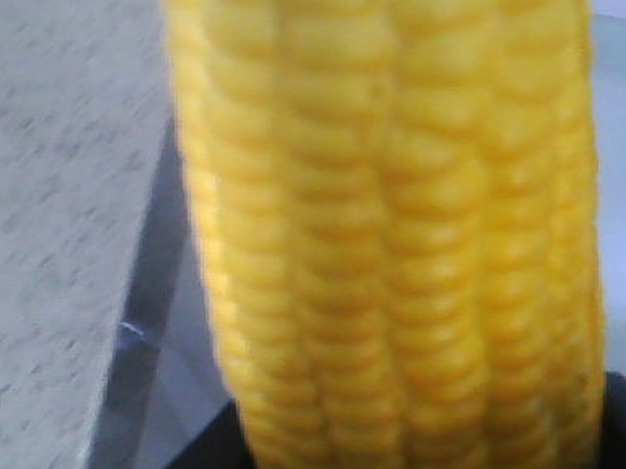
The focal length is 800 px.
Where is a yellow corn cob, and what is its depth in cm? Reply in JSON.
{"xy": [377, 31], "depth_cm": 7.1}
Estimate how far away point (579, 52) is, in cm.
8.1
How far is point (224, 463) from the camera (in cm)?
9.1
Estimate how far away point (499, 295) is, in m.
0.083
